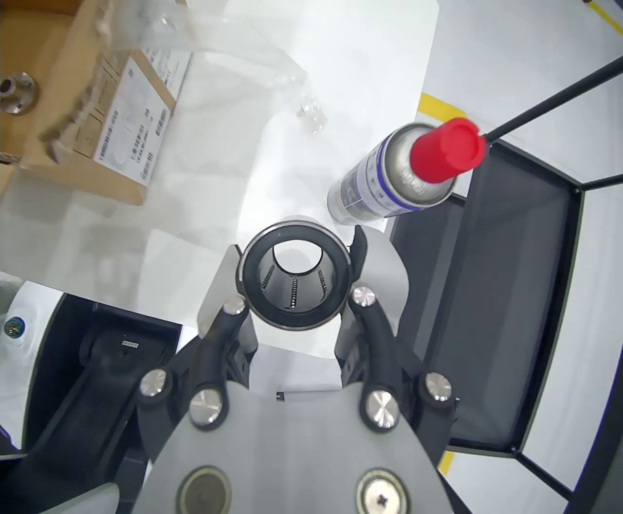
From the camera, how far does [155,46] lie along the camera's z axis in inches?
8.68

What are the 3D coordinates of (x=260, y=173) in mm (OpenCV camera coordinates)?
(-54, -98, 310)

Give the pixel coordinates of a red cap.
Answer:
[446,150]

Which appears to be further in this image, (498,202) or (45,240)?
(498,202)

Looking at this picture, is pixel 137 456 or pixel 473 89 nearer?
pixel 137 456

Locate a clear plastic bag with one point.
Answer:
(220, 45)

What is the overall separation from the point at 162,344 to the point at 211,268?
0.48 m

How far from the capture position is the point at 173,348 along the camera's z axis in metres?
0.63

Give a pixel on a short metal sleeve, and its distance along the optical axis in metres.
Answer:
(297, 278), 0.136 metres

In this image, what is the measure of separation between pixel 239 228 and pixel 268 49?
0.25 metres

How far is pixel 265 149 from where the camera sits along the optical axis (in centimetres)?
31.0

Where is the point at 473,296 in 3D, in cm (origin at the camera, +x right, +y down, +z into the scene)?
(43.5, 12.5, 55.7)

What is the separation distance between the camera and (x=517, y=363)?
571mm

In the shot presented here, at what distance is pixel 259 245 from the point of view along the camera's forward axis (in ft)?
0.33

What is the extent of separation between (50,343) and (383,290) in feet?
2.54

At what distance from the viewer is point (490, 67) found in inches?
43.01

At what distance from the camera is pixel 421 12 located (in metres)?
0.33

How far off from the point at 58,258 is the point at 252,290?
0.35 m

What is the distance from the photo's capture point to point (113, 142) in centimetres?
20.7

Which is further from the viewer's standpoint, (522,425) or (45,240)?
(522,425)
